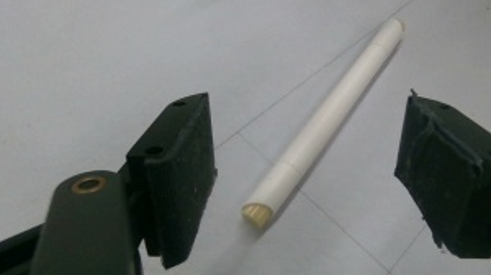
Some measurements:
Q1. Give your best guess for how wide the white paper tube at pixel (277, 185) is.
A1. 13 millimetres.

Q2. distance camera the white paper tube at pixel (277, 185)
A2. 148 millimetres.

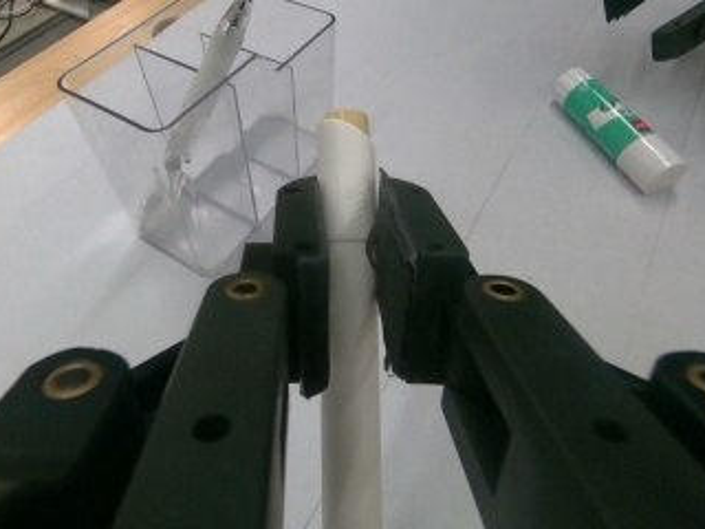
Q3. Give your best guess for how wide the small white cap at pixel (651, 162) is.
A3. 33 millimetres.

Q4. distance camera the white pen at pixel (228, 34)
A4. 179 millimetres.

